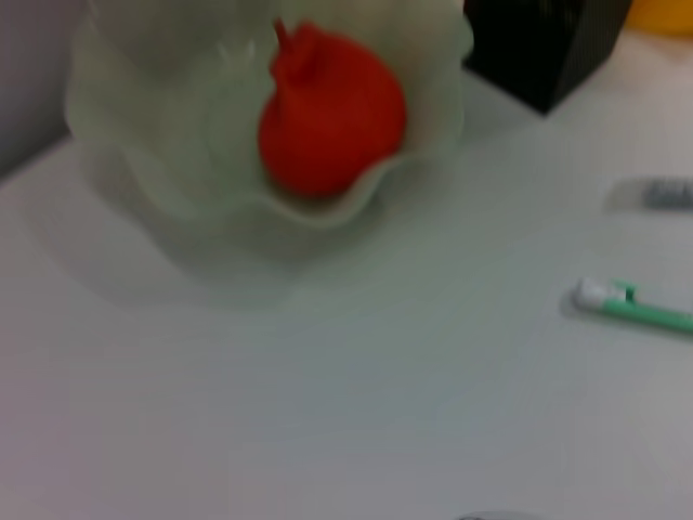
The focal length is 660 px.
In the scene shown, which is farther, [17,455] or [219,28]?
[219,28]

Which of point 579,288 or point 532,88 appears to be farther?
point 532,88

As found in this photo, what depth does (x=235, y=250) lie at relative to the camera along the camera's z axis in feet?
1.18

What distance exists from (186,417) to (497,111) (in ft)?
0.84

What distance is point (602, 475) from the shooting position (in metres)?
0.29

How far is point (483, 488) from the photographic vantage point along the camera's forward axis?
0.29 meters

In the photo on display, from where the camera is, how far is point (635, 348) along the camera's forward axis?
0.32m

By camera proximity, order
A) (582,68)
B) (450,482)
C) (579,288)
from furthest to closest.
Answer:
(582,68)
(579,288)
(450,482)

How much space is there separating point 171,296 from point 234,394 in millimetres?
66

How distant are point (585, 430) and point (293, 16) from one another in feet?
0.99

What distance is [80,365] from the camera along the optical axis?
32.5 cm

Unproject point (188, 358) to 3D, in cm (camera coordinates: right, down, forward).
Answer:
(-7.4, 4.7, 32.6)

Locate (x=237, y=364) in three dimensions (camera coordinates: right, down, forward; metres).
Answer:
(-0.050, 0.050, 0.324)

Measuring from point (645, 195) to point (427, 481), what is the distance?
202mm

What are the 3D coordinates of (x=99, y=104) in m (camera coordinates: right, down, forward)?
(-0.127, -0.084, 0.352)

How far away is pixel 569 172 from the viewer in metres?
0.38

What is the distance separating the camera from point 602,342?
32.6 centimetres

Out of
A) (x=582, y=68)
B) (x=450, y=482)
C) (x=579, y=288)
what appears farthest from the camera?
(x=582, y=68)

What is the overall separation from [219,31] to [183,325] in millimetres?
195

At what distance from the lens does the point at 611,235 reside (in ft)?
1.18

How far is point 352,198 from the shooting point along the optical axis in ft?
1.06

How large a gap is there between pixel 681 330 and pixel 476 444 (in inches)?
4.74

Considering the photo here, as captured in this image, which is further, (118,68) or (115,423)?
(118,68)
